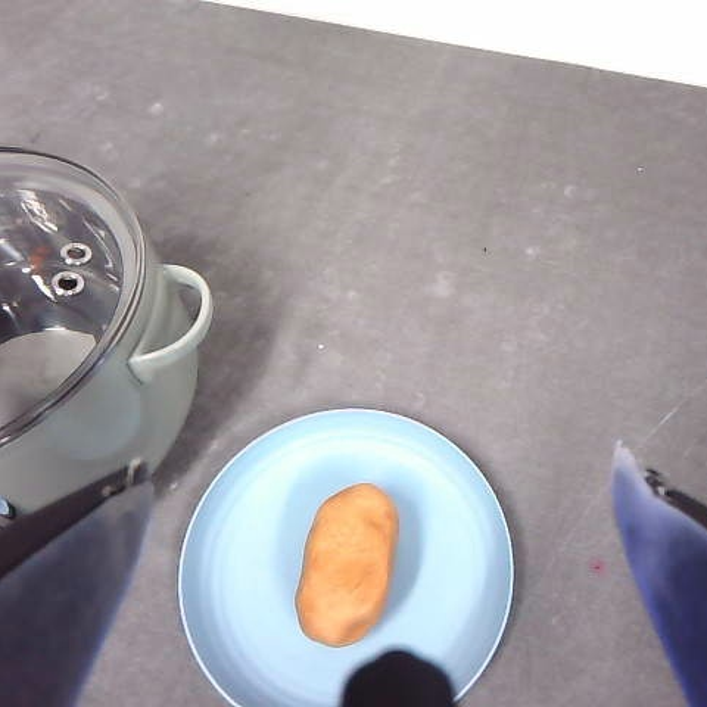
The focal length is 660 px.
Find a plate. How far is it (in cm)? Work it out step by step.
Location: (445, 614)
Edge pixels: (180, 569), (510, 545)
Size in the image = sqrt((510 - 180)**2 + (569 - 545)**2) = 331 px
Actual size ~ 19.9 cm
Distance = focal length * actual size / size in the image = 660 * 19.9 / 331 = 39.7 cm
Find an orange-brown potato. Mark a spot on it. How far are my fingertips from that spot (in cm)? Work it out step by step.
Where the fingertips would meet: pixel (386, 479), depth ~ 13.4 cm
Orange-brown potato: pixel (354, 533), depth ~ 37.4 cm
Forward = object depth - fingertip depth = 37.4 - 13.4 = 24.0 cm
Right of the fingertips ~ -1.9 cm
Down from the fingertips ~ 7.7 cm
Straight-line distance = sqrt(forward**2 + right**2 + down**2) = sqrt(24.0**2 + (-1.9)**2 + 7.7**2) = 25.3 cm
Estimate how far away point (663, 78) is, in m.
0.699
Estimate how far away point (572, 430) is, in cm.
47.3
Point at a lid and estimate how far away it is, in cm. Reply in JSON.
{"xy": [24, 249], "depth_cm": 46.0}
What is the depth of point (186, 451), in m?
0.466
